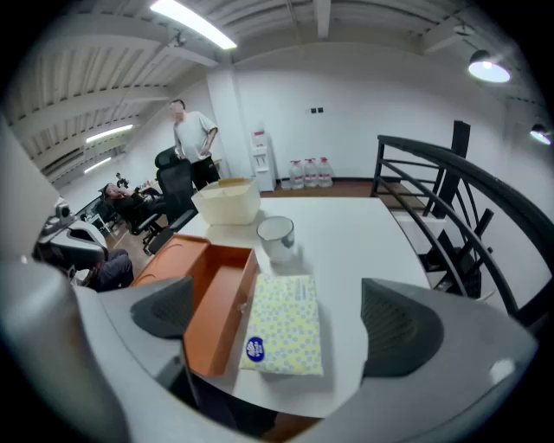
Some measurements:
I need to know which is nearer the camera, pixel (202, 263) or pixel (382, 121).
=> pixel (202, 263)
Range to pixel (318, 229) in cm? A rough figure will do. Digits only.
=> 35
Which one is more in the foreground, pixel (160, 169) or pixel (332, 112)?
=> pixel (160, 169)
